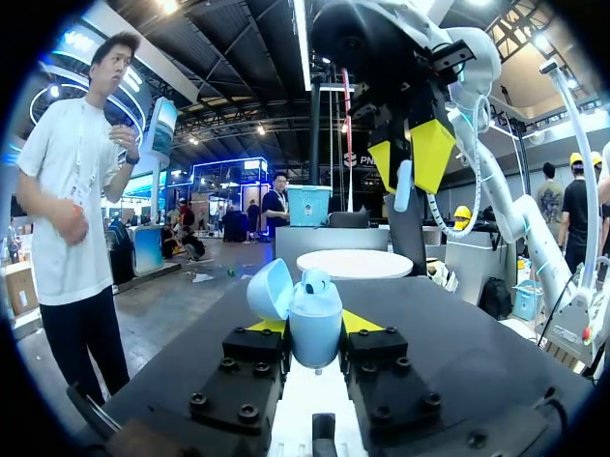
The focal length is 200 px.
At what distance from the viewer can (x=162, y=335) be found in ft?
3.774

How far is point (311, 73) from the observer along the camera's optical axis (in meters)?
2.538

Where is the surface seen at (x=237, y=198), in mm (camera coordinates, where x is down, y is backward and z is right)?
(-883, -5710, -1986)

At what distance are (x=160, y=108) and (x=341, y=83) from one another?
295.8cm

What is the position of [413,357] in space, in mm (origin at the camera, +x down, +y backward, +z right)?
(201, -236, 166)

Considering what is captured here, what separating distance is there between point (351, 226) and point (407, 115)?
1377mm

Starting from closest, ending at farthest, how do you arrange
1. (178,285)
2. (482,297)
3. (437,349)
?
(437,349), (482,297), (178,285)

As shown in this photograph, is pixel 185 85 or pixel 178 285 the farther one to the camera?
pixel 185 85

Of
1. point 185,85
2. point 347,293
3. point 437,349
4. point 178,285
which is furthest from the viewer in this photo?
point 185,85

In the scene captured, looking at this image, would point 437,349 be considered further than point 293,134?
No

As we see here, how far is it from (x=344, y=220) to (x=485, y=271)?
147.5 centimetres

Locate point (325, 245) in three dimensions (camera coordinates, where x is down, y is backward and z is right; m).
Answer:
(0.124, -1.450, 0.145)

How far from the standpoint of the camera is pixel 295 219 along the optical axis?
1.605 m

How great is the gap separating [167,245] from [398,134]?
436.8 centimetres

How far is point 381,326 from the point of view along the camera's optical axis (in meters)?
0.357

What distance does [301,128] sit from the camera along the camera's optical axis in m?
5.481

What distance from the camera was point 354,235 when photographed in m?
1.453

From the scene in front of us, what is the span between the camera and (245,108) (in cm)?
507.1

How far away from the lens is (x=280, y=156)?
6.318 meters

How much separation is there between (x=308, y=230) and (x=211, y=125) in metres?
5.728

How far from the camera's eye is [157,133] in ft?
7.452

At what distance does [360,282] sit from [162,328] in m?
1.657

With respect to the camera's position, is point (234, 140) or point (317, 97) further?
point (234, 140)
